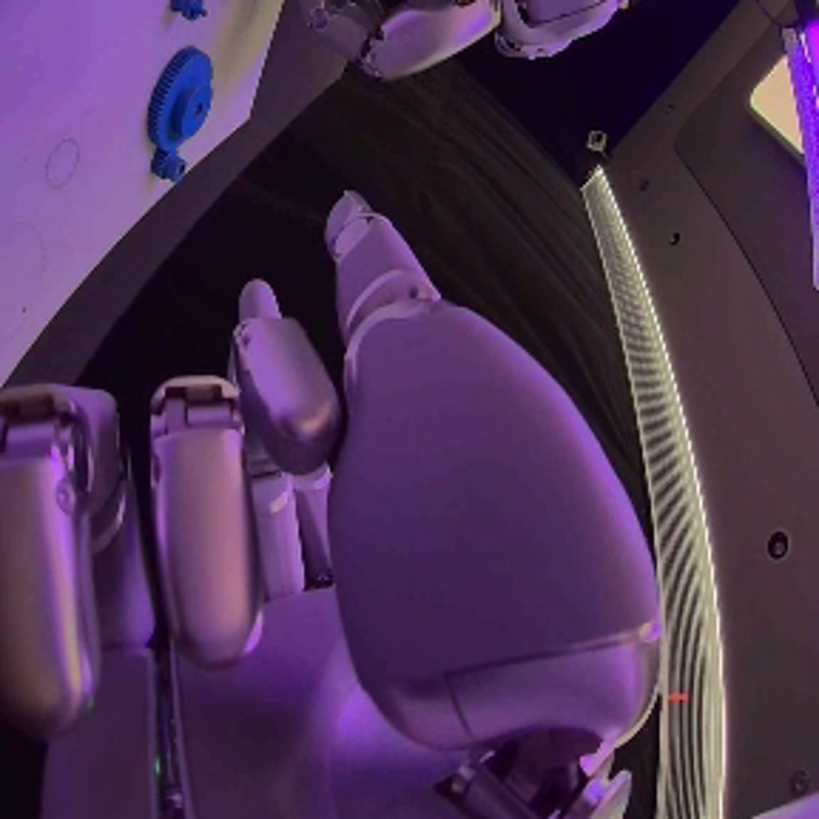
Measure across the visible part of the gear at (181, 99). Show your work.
True size ≈ 6.1 cm
Opposite edges: (157, 149), (204, 54)
Size in pixels = √((204 − 157)² + (149 − 54)²) = 106 px
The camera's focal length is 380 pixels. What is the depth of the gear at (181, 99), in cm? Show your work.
Distance = focal length × true size / size in pixels = 380 × 6.1 / 106 = 21.9 cm
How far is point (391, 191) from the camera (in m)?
1.093
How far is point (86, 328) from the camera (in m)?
0.266
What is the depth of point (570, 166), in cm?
243.6
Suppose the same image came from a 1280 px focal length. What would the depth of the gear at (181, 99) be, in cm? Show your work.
Distance = focal length × true size / size in pixels = 1280 × 6.1 / 106 = 73.7 cm
